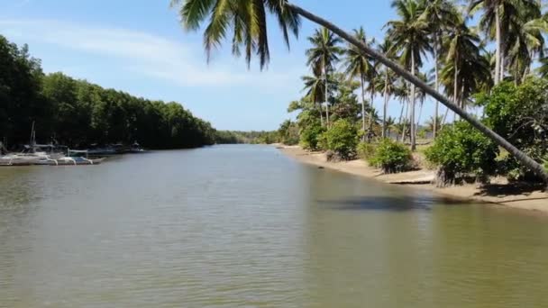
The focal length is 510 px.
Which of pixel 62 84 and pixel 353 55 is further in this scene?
pixel 62 84

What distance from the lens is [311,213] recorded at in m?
19.3

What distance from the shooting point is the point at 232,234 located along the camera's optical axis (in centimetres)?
1500

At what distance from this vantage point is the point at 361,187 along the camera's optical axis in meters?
29.8

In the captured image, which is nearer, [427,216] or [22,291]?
[22,291]

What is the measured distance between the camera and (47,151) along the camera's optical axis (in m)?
64.3

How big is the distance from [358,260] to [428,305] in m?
3.28

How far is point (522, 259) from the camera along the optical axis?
11992mm

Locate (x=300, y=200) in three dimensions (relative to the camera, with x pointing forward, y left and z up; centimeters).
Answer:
(2355, -123, -215)

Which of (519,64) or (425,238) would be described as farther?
(519,64)

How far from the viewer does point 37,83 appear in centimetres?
6550

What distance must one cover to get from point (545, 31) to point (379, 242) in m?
25.7

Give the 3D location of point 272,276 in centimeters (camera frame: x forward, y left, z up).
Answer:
(1049, 3, -253)

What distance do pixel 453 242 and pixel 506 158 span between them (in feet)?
34.8

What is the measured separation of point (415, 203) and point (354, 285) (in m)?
13.4

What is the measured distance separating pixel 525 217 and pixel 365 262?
31.2 ft

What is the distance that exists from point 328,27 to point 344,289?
9409mm

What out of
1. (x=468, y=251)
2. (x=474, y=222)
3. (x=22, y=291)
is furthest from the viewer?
(x=474, y=222)

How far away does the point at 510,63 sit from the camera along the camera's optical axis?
46.6m

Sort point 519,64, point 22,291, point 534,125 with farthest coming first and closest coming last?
point 519,64 → point 534,125 → point 22,291

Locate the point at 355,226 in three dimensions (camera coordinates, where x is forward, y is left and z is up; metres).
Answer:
(16.47, -2.65, -2.35)

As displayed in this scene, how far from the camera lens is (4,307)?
334 inches

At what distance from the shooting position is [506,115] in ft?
71.0
